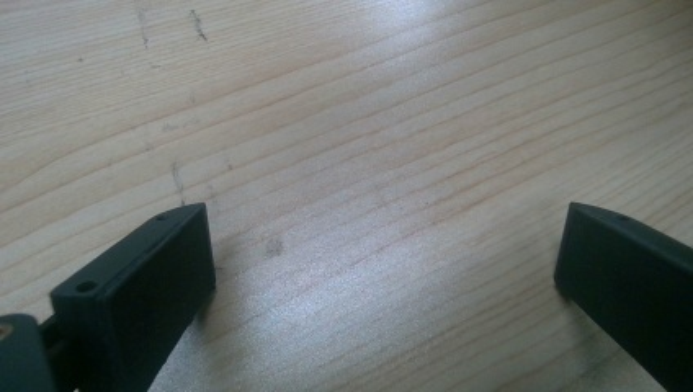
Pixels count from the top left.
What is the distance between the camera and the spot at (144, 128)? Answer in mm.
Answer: 120
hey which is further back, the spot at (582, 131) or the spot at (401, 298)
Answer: spot at (582, 131)
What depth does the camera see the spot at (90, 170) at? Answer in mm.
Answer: 112
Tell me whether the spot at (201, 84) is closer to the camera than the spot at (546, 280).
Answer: No
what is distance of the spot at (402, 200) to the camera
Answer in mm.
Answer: 108
